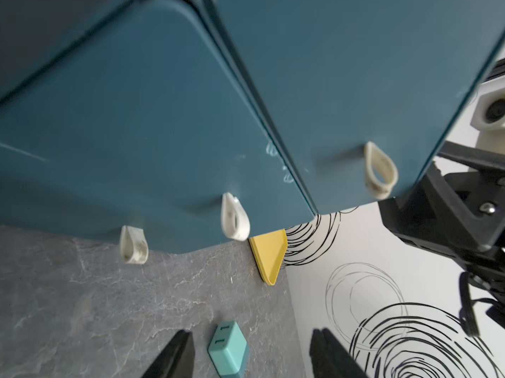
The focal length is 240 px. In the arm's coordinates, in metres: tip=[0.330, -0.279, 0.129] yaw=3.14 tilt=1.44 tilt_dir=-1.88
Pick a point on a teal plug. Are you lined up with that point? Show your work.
Teal plug: pixel (228, 357)
Spot straight below the gripper: (46, 369)
Offset right in the image ≈ 0.161 m
Offset up in the image ≈ 0.035 m
Image right, in the arm's axes = (cos(yaw), sin(yaw)) = (cos(3.14), sin(3.14)) = (-1.000, 0.002)
Image up, in the arm's axes = (-sin(yaw), cos(yaw)) = (-0.002, -1.000)
Move = offset right * image right + offset up * image up = 0.161 * (-1.000, 0.002) + 0.035 * (-0.002, -1.000) = (-0.161, -0.035) m
Goal = tip + move = (0.330, -0.279) + (-0.161, -0.035) = (0.169, -0.314) m
Length of the move = sqrt((-0.161)^2 + (-0.035)^2) = 0.165 m
Lined up (within 0.02 m)? 0.165 >= 0.02, so no
